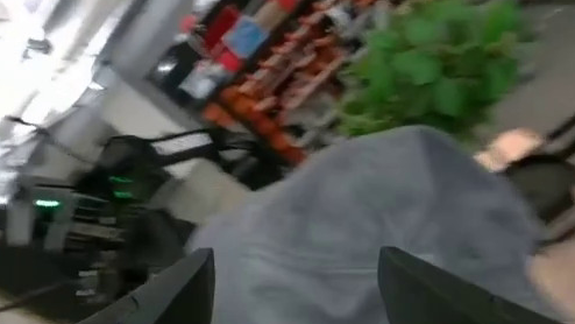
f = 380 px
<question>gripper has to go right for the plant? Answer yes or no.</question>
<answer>Yes</answer>
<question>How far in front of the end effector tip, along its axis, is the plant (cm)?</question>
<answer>31.4</answer>
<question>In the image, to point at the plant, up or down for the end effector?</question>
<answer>up</answer>
